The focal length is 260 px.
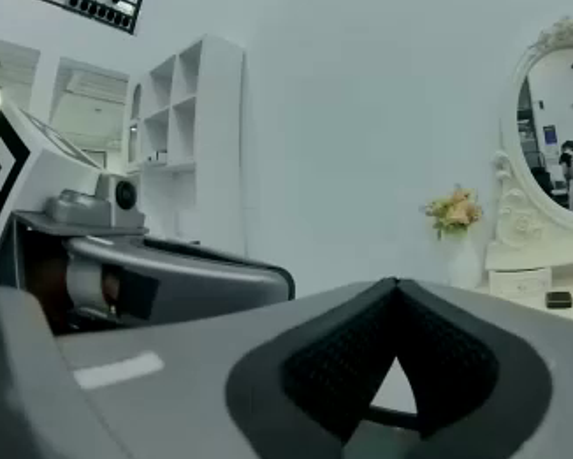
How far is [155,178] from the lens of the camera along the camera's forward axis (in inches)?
64.48

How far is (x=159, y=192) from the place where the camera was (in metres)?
1.641

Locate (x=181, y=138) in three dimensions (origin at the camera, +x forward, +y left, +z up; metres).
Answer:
(1.394, 0.562, 0.437)

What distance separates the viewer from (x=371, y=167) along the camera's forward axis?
3.099ft

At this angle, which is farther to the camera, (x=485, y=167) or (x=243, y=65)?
(x=243, y=65)

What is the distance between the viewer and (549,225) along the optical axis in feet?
1.793

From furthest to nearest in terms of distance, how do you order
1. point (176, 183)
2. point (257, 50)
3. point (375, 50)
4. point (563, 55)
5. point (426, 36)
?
1. point (176, 183)
2. point (257, 50)
3. point (375, 50)
4. point (426, 36)
5. point (563, 55)

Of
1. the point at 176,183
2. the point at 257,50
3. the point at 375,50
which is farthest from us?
the point at 176,183

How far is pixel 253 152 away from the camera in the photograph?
135.1cm

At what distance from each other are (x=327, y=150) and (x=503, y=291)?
2.701 ft

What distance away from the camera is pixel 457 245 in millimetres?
698

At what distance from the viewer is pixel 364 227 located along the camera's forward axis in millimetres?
1009

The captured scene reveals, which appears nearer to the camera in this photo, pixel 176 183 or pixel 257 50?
pixel 257 50

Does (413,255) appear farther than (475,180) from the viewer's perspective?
Yes

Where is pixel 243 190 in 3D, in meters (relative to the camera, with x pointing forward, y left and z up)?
(1.432, 0.223, 0.191)

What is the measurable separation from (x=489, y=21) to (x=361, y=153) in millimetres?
699

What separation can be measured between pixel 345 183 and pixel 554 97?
84.0 centimetres

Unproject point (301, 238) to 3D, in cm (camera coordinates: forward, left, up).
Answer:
(123.0, -6.4, -3.9)

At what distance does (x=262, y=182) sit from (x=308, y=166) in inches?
11.14

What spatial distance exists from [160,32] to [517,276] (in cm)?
306.6

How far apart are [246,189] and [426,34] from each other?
1102 millimetres

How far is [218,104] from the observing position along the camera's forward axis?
1299 millimetres

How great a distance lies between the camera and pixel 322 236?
1.150 metres
